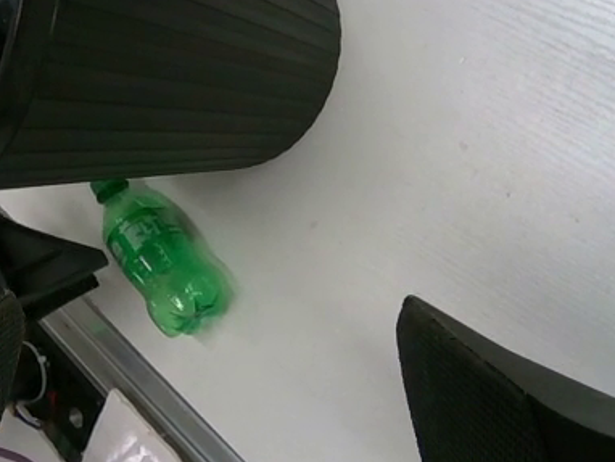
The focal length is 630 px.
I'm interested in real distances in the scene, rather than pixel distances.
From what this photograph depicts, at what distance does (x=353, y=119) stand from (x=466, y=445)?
35.8 cm

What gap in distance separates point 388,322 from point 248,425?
15.8 cm

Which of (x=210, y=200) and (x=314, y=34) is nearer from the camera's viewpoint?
(x=314, y=34)

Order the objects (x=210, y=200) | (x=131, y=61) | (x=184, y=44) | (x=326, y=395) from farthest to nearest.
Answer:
(x=210, y=200), (x=326, y=395), (x=184, y=44), (x=131, y=61)

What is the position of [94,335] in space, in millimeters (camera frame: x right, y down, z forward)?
(-212, 104, 607)

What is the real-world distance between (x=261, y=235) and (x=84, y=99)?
0.813 ft

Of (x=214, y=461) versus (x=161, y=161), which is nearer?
(x=161, y=161)

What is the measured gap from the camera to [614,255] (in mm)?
371

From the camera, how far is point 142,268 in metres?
0.50

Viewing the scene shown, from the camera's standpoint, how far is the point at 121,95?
0.28m

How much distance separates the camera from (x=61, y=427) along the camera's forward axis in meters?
0.63

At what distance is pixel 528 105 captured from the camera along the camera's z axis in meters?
0.39

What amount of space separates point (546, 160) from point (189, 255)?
27.1cm

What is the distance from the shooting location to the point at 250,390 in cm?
51.2

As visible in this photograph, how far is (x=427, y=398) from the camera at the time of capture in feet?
0.43

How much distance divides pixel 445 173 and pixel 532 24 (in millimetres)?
100

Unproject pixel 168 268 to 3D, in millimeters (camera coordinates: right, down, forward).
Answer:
(-111, 30, 495)

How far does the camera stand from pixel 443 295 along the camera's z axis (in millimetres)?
424

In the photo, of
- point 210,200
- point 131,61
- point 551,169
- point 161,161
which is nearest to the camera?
point 131,61

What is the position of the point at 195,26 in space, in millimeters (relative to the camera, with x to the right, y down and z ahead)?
(-55, -101, 307)

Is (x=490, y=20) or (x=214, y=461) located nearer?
(x=490, y=20)

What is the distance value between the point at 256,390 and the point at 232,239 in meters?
0.12

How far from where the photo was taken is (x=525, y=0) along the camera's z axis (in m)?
0.39
